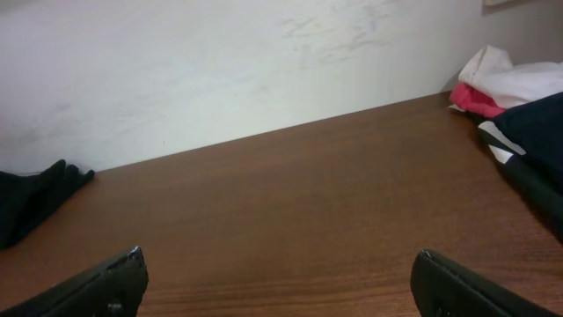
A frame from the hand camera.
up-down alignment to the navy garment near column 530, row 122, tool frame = Down 3 cm
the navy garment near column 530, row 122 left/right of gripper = Right
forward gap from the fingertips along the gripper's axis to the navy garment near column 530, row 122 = 26 cm
